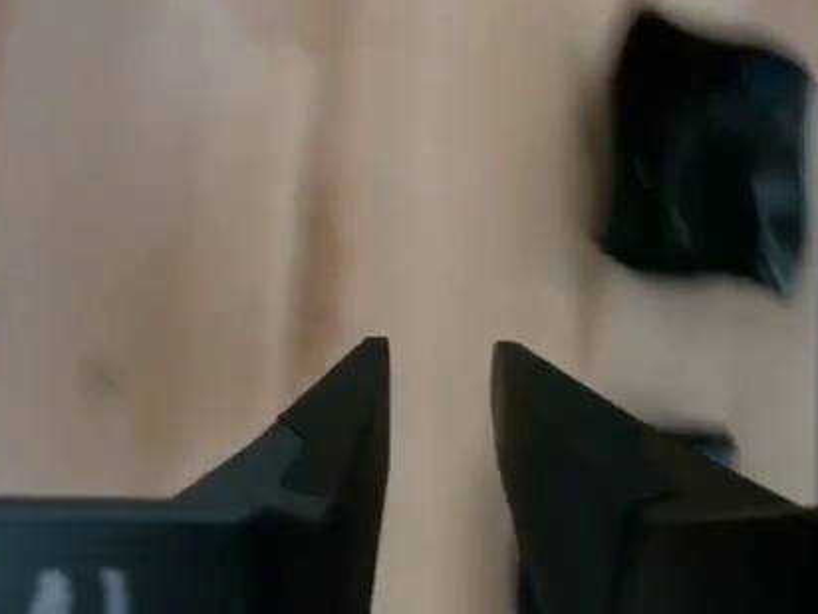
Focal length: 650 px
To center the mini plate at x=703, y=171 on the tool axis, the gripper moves 8.7 centimetres to the right and 1.3 centimetres up.
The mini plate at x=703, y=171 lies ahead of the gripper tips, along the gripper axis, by 10.4 centimetres.
